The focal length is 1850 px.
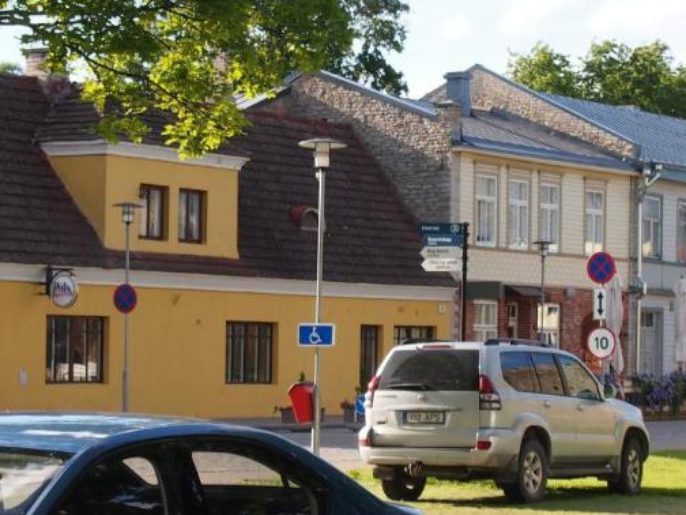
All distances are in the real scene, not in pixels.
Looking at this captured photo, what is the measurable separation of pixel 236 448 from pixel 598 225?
1866 inches

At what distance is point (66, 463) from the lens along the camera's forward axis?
6.60m

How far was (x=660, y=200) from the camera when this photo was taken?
56.1 meters

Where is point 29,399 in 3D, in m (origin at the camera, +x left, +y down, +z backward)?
(6.59, 2.99, -39.11)

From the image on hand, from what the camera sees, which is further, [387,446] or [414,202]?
[414,202]

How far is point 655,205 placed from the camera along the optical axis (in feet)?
184

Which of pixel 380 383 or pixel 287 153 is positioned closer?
pixel 380 383

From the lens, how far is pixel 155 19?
20.8m

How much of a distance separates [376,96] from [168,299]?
13.5m

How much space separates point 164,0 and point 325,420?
2516 centimetres

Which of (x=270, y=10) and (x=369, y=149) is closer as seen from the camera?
(x=270, y=10)

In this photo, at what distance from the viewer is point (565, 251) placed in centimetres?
5314

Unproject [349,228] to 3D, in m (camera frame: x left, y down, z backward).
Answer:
(-0.16, -0.77, -48.66)

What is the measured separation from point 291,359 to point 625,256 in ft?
44.5

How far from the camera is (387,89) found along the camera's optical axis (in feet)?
234

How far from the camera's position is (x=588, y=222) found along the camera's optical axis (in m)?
53.9

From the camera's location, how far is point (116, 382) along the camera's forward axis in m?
41.2

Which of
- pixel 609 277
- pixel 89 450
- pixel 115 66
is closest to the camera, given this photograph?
pixel 89 450

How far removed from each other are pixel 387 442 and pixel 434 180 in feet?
96.0

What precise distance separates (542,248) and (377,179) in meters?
10.0

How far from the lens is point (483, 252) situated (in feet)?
166

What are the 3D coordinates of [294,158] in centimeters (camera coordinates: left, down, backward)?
(128, -262, -4948)

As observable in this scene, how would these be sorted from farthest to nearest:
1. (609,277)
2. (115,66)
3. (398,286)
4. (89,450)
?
1. (398,286)
2. (609,277)
3. (115,66)
4. (89,450)
